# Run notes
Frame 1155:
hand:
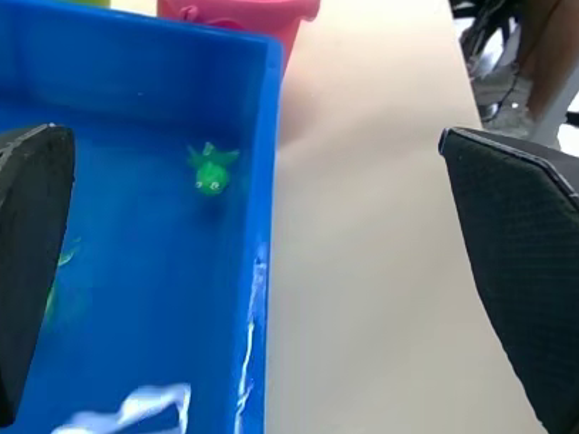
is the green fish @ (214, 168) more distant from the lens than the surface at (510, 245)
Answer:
Yes
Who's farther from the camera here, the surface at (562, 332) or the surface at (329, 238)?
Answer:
The surface at (329, 238)
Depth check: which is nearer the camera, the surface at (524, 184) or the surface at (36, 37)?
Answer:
The surface at (524, 184)
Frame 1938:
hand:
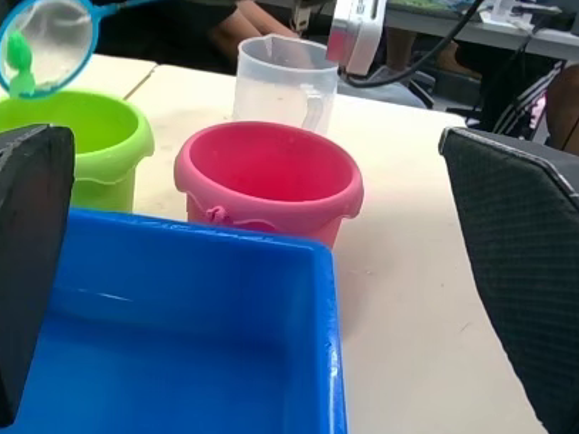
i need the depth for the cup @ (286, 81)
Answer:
44.9 cm
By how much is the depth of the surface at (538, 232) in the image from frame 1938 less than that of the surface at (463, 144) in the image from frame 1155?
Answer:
2.0 cm
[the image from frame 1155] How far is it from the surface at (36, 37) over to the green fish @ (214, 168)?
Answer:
13.4 cm
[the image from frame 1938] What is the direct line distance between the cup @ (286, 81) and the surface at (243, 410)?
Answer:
26.2 cm
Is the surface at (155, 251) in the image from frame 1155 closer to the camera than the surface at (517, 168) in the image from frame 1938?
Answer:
No
